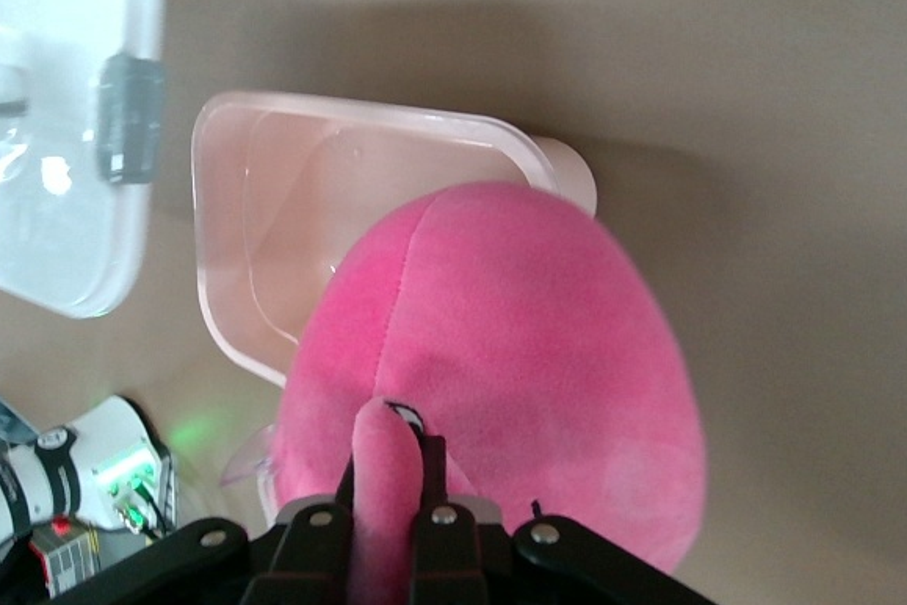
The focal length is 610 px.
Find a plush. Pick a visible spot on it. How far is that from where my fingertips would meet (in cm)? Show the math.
Where the fingertips would meet: at (399, 467), depth ≈ 16.4 cm
Plush: at (489, 311), depth ≈ 18.4 cm
Forward = object depth - fingertip depth = 18.4 - 16.4 = 2.0 cm
Right of the fingertips ≈ 2.6 cm
Down from the fingertips ≈ -4.0 cm
Distance = √(forward² + right² + down²) = √(2.0² + 2.6² + (-4.0)²) = 5.2 cm
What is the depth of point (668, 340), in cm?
20.7
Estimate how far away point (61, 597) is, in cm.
9.5
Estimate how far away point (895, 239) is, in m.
0.369
